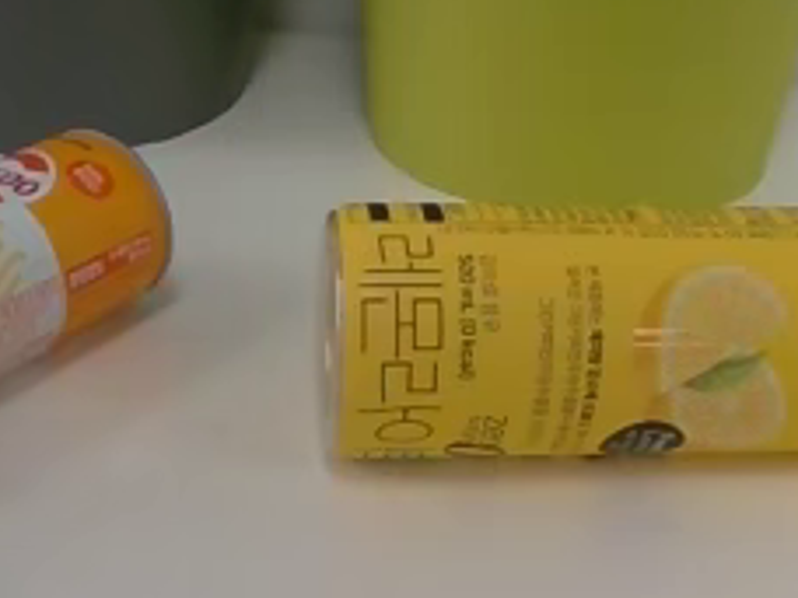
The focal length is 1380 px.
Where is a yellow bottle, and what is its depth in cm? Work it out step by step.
Position in the image: (418, 326)
Endpoints: (717, 211), (717, 452)
Apparent size = 452 - 211 = 241 px
True size: about 6.1 cm
Distance from the camera = focal length * true size / apparent size = 1380 * 6.1 / 241 = 34.9 cm
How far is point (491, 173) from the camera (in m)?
0.484
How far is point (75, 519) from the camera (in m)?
0.334
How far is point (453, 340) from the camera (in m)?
0.320
